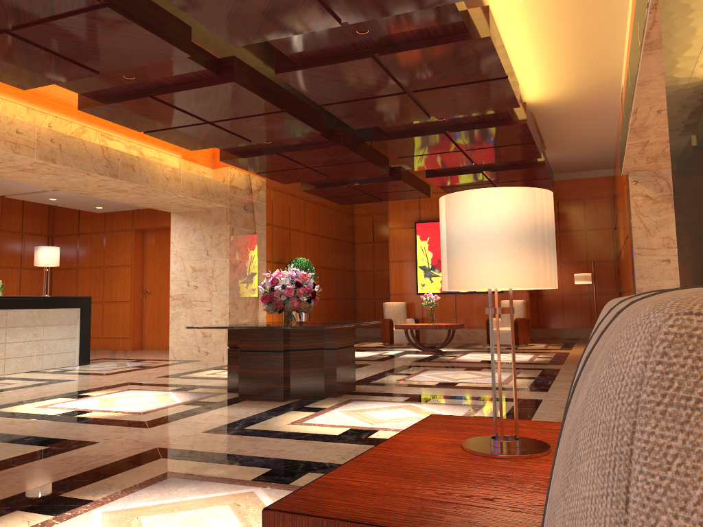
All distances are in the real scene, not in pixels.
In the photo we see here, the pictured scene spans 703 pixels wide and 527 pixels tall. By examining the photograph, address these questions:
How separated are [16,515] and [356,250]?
14.8 metres

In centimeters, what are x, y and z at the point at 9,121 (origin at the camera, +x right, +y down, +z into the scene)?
(-393, -136, 699)

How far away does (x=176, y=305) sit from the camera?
37.2 feet

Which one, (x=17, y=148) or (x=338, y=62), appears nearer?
(x=338, y=62)

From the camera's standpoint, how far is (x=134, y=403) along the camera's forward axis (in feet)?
19.9

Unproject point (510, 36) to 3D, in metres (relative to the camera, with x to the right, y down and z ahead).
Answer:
(1.94, -2.49, 7.44)

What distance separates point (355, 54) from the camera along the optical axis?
5.85 metres

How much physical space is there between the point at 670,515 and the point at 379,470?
4.64 feet

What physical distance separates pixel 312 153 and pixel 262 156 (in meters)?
0.82

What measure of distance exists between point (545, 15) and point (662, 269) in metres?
3.86

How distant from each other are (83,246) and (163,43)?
32.7ft

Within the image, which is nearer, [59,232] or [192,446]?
[192,446]

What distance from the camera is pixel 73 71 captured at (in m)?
6.01

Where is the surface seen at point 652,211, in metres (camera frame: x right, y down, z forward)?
(4.17, -0.38, 8.43)

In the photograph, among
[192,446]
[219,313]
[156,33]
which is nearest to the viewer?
[192,446]

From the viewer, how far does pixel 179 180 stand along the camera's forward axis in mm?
9799

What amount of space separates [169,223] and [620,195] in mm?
9039

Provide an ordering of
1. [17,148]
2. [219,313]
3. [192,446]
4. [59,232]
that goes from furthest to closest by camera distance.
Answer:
[59,232]
[219,313]
[17,148]
[192,446]

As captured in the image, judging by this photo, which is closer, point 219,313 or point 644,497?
point 644,497

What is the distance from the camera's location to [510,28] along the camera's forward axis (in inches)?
285

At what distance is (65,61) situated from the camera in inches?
226

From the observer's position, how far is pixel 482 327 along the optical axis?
1382 centimetres

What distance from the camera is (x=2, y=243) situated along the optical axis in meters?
13.3
